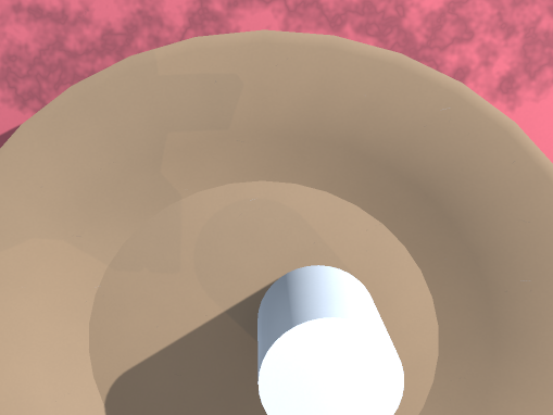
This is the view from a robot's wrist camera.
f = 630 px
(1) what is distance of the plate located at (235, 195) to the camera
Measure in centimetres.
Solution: 18.2
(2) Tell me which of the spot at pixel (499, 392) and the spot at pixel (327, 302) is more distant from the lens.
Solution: spot at pixel (499, 392)
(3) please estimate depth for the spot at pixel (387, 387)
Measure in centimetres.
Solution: 15.8
